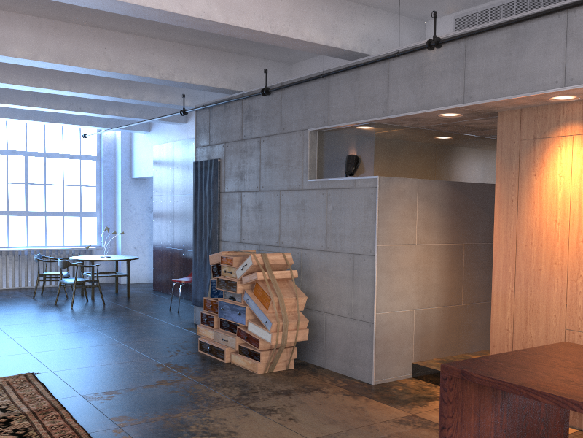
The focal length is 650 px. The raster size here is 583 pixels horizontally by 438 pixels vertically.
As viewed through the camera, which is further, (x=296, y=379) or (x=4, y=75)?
(x=4, y=75)

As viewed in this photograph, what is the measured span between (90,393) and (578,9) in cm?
539

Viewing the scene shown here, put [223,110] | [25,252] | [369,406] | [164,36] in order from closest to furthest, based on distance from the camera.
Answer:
[369,406] < [164,36] < [223,110] < [25,252]

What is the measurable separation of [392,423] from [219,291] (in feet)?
10.7

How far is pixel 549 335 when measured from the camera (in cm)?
530

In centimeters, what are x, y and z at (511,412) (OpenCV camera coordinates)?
(129, 113, 362)

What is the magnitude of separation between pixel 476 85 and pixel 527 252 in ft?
4.96

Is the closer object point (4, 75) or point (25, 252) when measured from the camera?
point (4, 75)

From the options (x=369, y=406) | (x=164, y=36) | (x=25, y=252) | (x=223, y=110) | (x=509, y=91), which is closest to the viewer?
(x=509, y=91)

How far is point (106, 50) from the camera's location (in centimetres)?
837

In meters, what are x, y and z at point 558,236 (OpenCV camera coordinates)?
(2.25, 0.15, 5.26)

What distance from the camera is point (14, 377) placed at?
6.82 meters

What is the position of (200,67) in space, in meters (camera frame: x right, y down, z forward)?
(-1.23, -2.04, 9.04)

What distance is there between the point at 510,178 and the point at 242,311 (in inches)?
131

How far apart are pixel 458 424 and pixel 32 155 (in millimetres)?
13663

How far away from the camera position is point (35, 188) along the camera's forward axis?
1510cm

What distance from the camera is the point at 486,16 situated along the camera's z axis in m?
6.67

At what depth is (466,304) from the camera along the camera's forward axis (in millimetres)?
7270

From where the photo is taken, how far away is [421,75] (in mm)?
5998

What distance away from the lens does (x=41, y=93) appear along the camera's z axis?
11.6 m

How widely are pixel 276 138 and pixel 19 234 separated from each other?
9037mm

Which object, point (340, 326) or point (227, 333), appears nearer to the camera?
point (340, 326)

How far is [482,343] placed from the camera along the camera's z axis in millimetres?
7433
